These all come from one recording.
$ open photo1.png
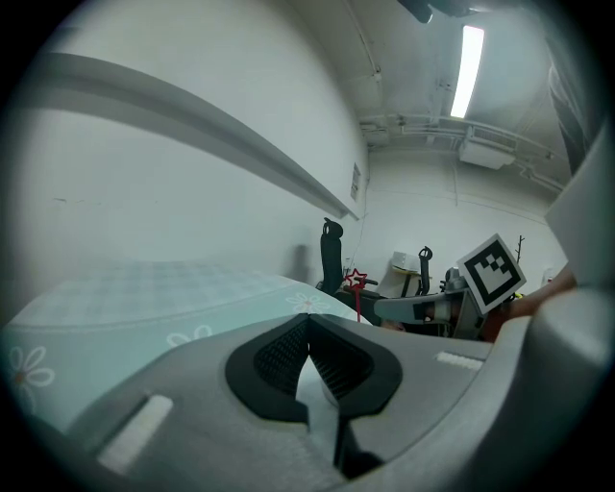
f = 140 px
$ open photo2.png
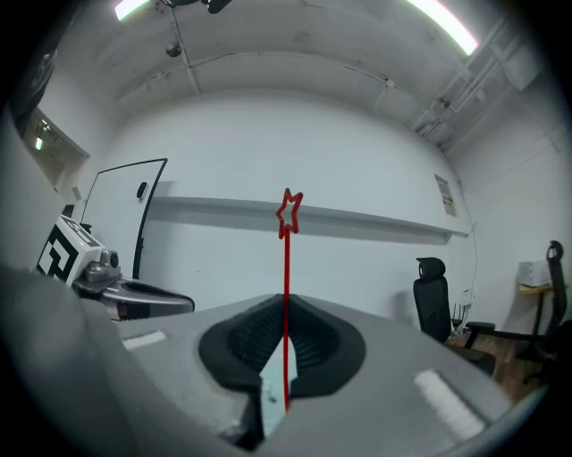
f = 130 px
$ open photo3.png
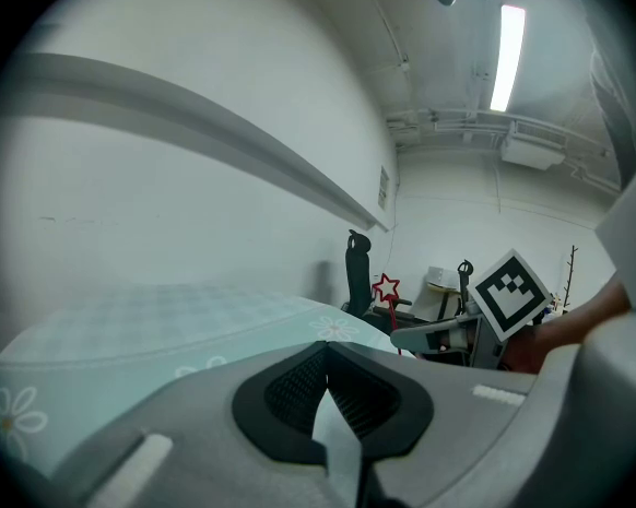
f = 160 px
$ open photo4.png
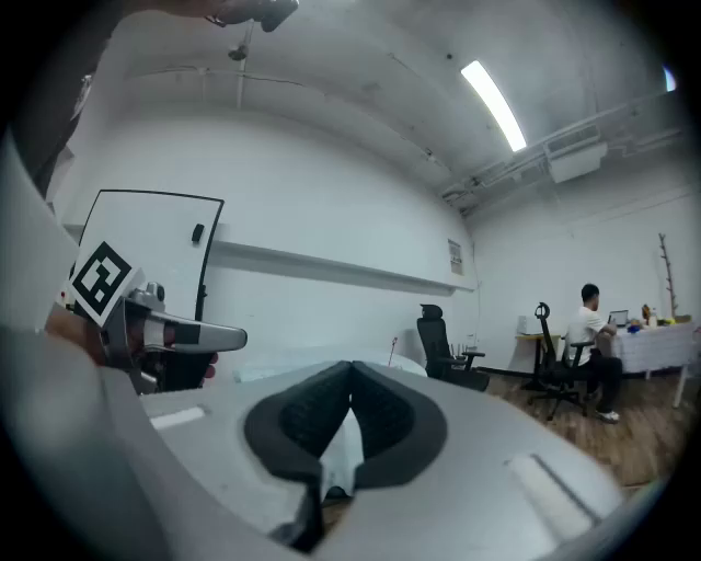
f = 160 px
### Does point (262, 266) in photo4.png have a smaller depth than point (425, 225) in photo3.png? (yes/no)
Yes.

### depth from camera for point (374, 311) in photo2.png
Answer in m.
0.89

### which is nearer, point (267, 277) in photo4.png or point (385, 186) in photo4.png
point (267, 277) in photo4.png

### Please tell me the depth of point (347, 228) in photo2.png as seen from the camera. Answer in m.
1.03

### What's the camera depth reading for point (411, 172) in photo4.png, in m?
2.10

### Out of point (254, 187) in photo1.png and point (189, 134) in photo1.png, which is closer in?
point (189, 134) in photo1.png

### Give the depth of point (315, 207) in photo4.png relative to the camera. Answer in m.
1.37

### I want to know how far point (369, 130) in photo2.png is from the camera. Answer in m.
1.17

